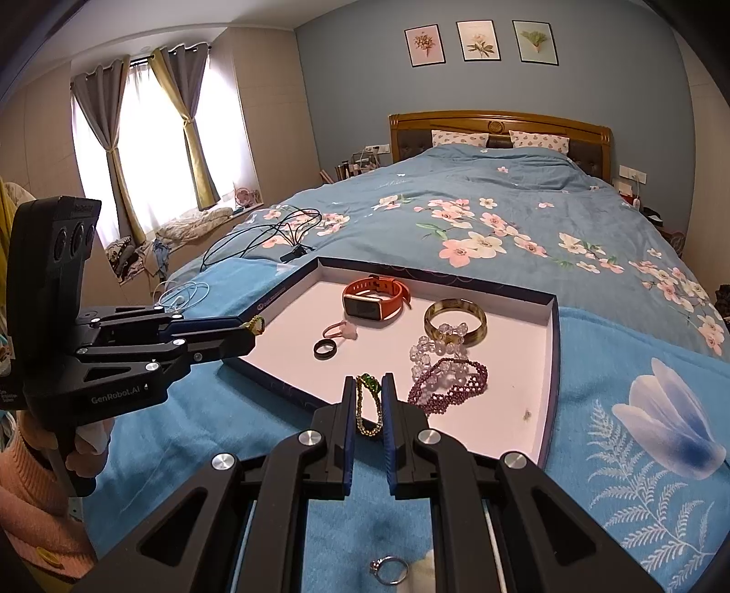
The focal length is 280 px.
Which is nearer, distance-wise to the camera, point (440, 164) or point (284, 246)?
point (284, 246)

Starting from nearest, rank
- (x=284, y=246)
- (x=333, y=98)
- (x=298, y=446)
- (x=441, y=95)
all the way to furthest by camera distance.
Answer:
(x=298, y=446)
(x=284, y=246)
(x=441, y=95)
(x=333, y=98)

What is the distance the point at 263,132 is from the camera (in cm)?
201.9

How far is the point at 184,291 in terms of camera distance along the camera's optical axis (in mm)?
430

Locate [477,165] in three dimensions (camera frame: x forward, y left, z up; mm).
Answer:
(1356, -641, 866)

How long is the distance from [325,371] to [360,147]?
2.680 meters

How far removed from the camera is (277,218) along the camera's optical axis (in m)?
1.023

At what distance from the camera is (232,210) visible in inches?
82.52

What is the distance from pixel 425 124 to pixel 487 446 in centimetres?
234.6

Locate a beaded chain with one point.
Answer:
(367, 406)

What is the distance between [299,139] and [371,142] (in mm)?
753

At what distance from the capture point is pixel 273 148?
2.167 m

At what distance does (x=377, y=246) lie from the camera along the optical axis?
559 mm

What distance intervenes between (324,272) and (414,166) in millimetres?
1437

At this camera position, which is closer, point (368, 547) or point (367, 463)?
point (368, 547)

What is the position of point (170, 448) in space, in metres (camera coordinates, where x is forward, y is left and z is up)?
(0.181, 0.172, -0.116)

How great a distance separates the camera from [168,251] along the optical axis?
5.547ft

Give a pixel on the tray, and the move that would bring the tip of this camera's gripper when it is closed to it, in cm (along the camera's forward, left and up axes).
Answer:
[555,365], offset (4.6, -14.2, -0.1)

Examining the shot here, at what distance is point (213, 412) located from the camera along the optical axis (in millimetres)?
215
